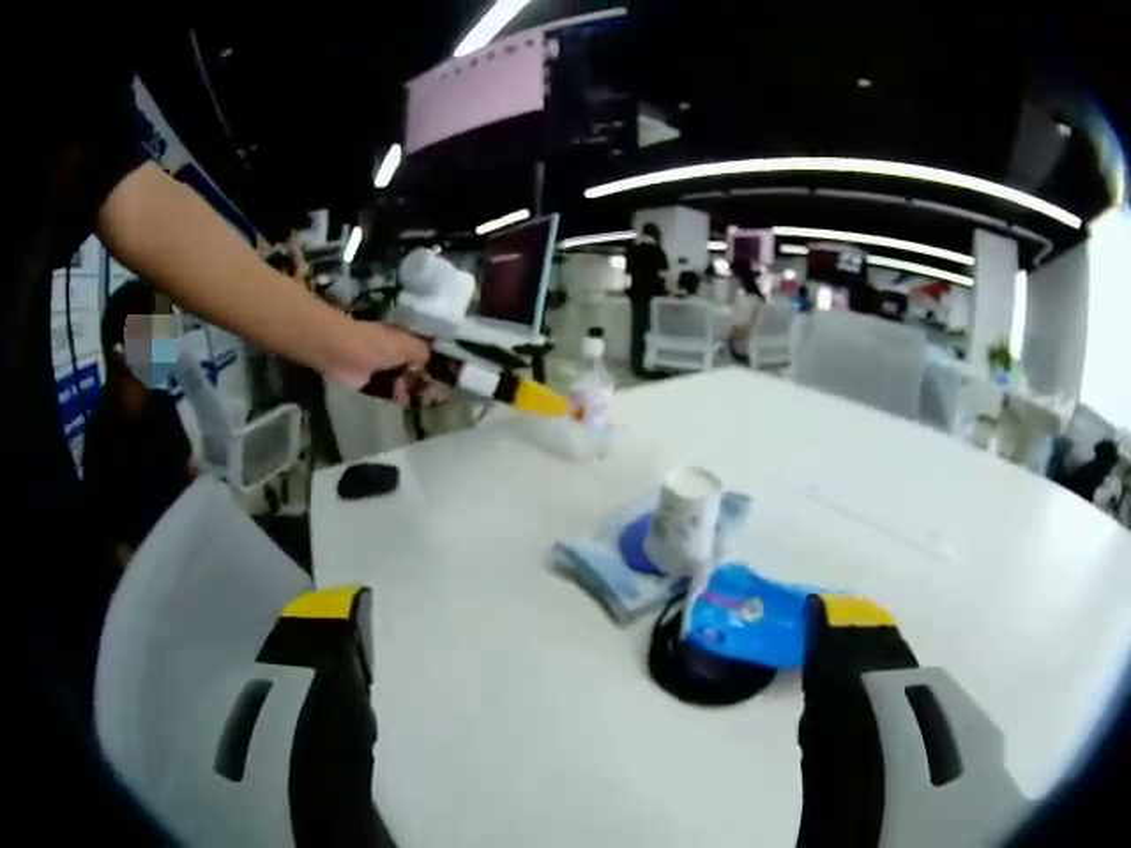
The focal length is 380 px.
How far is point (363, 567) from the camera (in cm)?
32.6
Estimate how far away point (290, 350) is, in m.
0.239
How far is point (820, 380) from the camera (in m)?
1.097
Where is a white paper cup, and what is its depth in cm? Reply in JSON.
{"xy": [681, 534], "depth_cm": 30.6}
